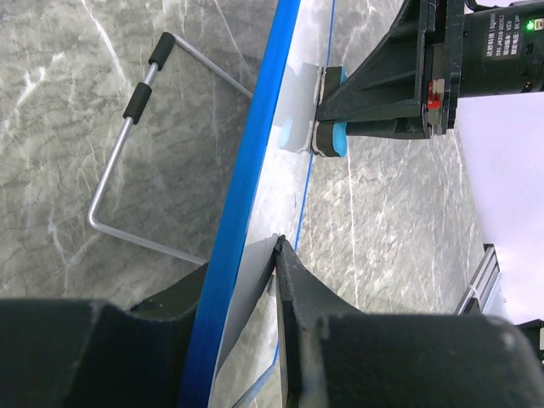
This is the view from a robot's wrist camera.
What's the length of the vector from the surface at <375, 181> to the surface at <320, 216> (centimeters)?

12.5 centimeters.

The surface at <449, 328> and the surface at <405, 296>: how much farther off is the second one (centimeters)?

42.9 centimeters.

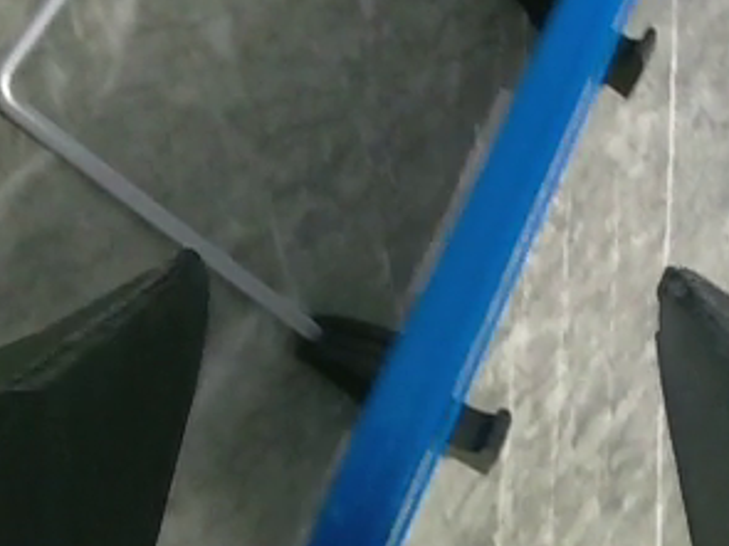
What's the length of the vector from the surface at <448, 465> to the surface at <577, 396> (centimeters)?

7.3 centimeters.

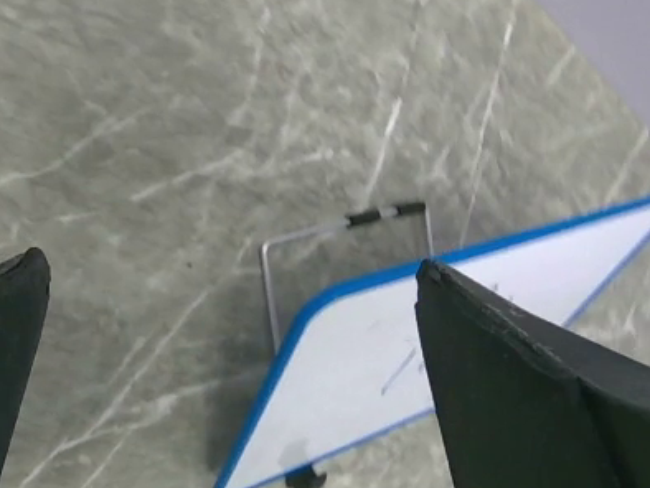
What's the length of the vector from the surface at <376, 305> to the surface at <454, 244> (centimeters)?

26.1 centimeters.

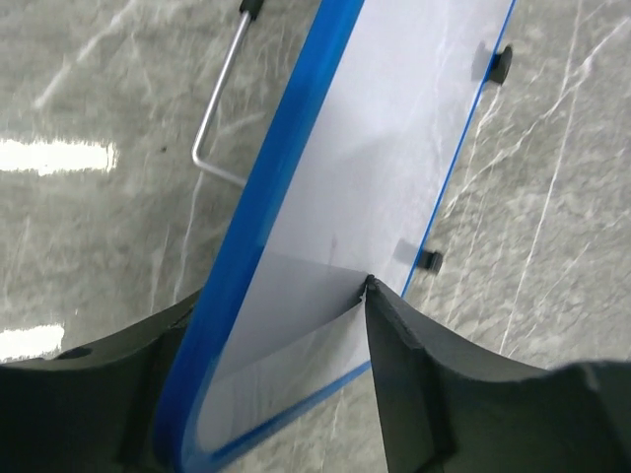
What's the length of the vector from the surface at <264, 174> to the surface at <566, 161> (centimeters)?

37.6 centimeters.

